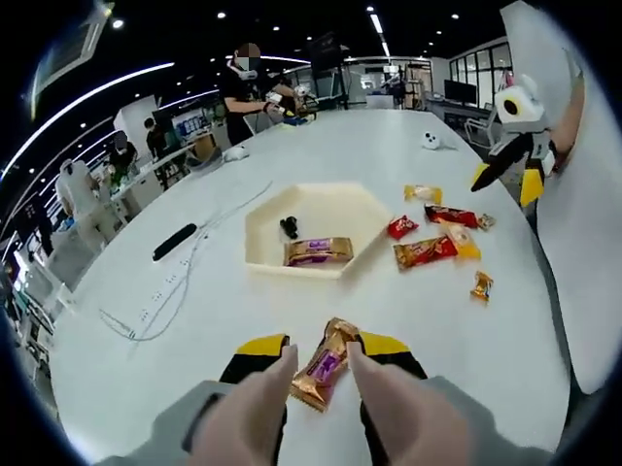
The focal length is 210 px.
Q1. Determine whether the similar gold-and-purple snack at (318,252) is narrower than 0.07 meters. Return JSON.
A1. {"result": true}

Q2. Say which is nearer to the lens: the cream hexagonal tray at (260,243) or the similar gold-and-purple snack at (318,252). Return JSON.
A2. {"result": "similar gold-and-purple snack"}

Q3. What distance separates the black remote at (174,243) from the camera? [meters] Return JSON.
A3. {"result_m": 0.34}

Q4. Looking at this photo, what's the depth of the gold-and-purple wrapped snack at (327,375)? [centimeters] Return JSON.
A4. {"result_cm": 14}

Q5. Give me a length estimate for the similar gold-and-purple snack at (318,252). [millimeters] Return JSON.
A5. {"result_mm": 82}

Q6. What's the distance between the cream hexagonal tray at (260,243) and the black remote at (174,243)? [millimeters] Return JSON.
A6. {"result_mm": 208}

